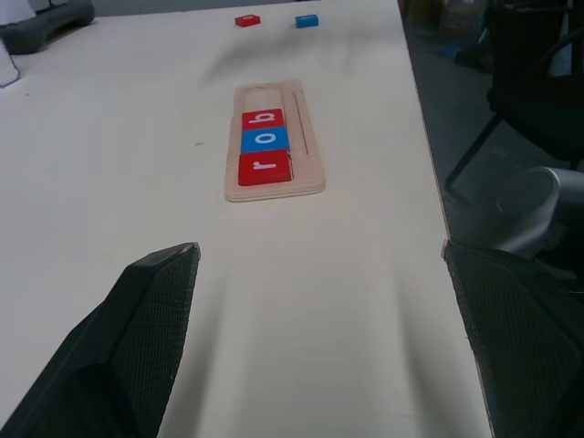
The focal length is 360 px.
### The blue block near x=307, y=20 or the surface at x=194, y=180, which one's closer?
The surface at x=194, y=180.

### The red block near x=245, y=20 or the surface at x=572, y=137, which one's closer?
The red block near x=245, y=20.

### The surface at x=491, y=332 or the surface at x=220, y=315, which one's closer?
The surface at x=491, y=332.

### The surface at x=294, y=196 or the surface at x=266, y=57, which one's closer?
The surface at x=294, y=196.

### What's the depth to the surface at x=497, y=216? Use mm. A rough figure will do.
362 mm.

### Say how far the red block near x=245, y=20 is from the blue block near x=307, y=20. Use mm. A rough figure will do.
86 mm.

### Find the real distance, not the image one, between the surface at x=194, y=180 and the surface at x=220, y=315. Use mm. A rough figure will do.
107 mm.

